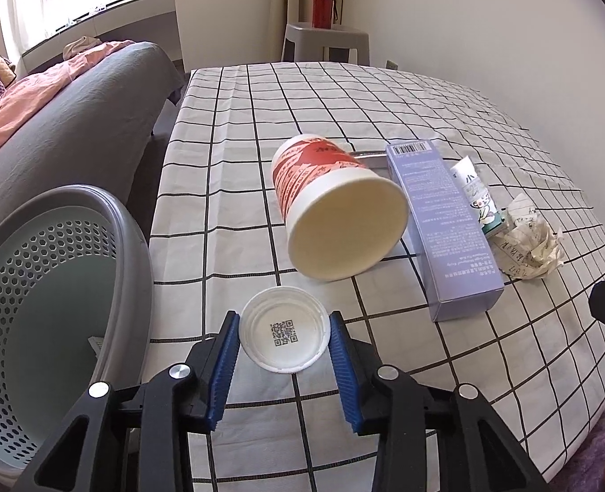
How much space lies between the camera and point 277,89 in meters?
0.355

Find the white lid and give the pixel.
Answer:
(284, 336)

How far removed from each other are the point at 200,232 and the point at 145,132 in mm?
694

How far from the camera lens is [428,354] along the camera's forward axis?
0.139 metres

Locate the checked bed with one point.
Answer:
[326, 101]

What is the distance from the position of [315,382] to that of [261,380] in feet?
0.090

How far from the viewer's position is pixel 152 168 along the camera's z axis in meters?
0.925

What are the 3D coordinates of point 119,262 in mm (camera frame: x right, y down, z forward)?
(-106, 8, 133)

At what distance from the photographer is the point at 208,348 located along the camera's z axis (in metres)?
0.086

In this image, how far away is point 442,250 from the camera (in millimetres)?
147

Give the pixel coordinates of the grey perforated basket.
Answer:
(46, 311)

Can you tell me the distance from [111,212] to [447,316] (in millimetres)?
233

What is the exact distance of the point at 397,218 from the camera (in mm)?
146

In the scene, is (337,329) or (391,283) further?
(391,283)

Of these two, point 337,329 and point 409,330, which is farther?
point 409,330

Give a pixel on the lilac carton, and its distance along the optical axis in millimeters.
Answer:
[444, 230], 154 millimeters

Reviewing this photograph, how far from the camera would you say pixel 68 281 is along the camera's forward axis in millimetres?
238

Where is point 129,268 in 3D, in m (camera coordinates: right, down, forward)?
(-0.098, 0.012, 0.134)

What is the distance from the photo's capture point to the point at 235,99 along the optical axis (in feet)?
1.039

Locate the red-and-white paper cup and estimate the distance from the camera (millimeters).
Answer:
(337, 217), 132 millimeters

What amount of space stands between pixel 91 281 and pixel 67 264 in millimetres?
38

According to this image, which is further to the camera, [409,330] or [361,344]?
[409,330]
